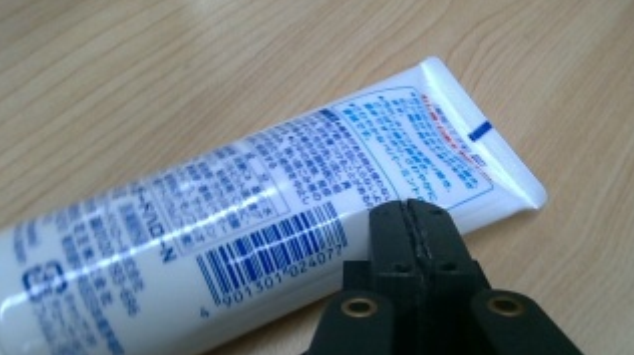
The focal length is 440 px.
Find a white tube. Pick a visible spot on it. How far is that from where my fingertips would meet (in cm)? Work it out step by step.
Where the fingertips would meet: at (396, 241), depth ≈ 11.4 cm
White tube: at (275, 187), depth ≈ 10.9 cm
Ahead = object depth − fingertip depth = 10.9 − 11.4 = -0.5 cm
Right of the fingertips ≈ -3.0 cm
Down from the fingertips ≈ -1.4 cm
Total distance = √(ahead² + right² + down²) = √((-0.5)² + (-3.0)² + (-1.4)²) = 3.3 cm
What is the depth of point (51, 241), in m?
0.096
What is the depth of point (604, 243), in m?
0.134
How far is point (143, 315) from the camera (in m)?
0.095
